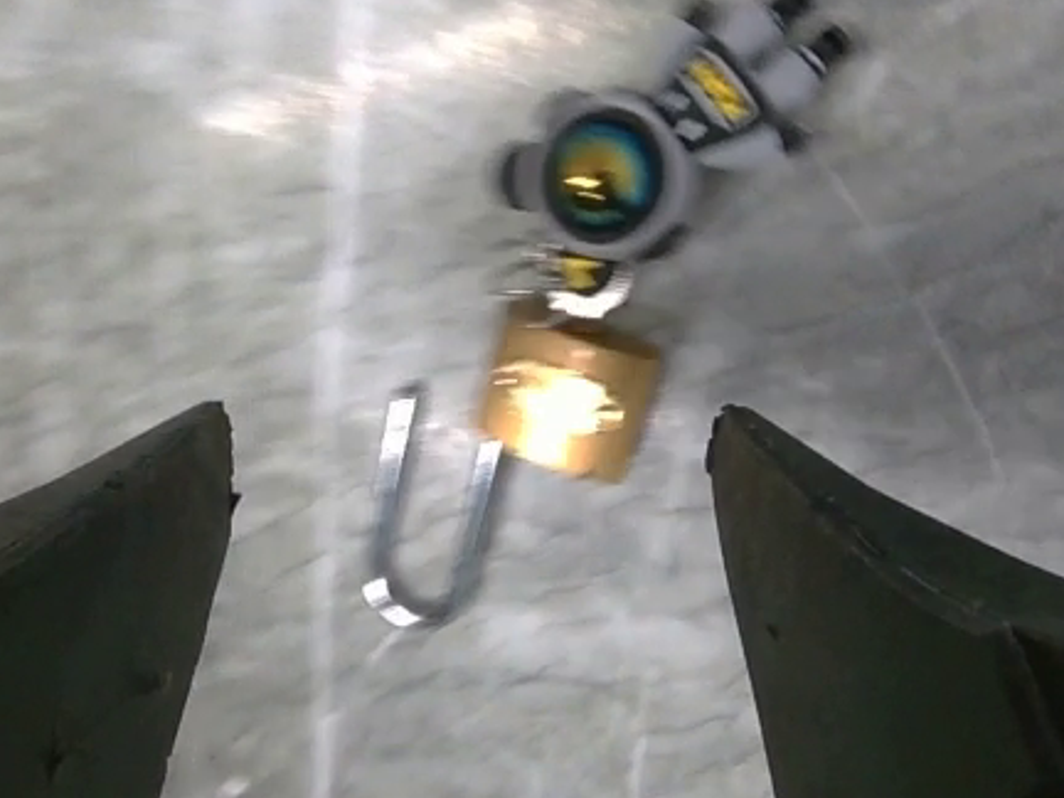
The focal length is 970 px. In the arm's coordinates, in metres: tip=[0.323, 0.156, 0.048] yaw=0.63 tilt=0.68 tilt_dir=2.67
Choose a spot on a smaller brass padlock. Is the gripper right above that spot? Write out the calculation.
Smaller brass padlock: at (572, 385)
Spot straight below the gripper: (531, 368)
Error right in the image ~ 0.008 m
Error up in the image ~ -0.002 m
Image right, in the arm's axes = (cos(yaw), sin(yaw)) = (cos(0.63), sin(0.63)) = (0.808, 0.589)
Image up, in the arm's axes = (-sin(yaw), cos(yaw)) = (-0.589, 0.808)
Move = error right * image right + error up * image up = 0.008 * (0.808, 0.589) + (-0.002) * (-0.589, 0.808) = (0.008, 0.003) m
New position = tip + move = (0.323, 0.156) + (0.008, 0.003) = (0.331, 0.159) m
Distance to move = sqrt(0.008**2 + 0.003**2) = 0.009 m
Lined up (within 0.02 m)? 0.009 < 0.02, so yes
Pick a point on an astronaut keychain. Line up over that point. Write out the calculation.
Astronaut keychain: at (612, 181)
Spot straight below the gripper: (531, 368)
Error right in the image ~ 0.016 m
Error up in the image ~ 0.035 m
Image right, in the arm's axes = (cos(yaw), sin(yaw)) = (cos(0.63), sin(0.63)) = (0.808, 0.589)
Image up, in the arm's axes = (-sin(yaw), cos(yaw)) = (-0.589, 0.808)
Move = error right * image right + error up * image up = 0.016 * (0.808, 0.589) + 0.035 * (-0.589, 0.808) = (-0.008, 0.038) m
New position = tip + move = (0.323, 0.156) + (-0.008, 0.038) = (0.315, 0.194) m
Distance to move = sqrt((-0.008)**2 + 0.038**2) = 0.039 m
Lined up already (within 0.02 m)? 0.039 >= 0.02, so no
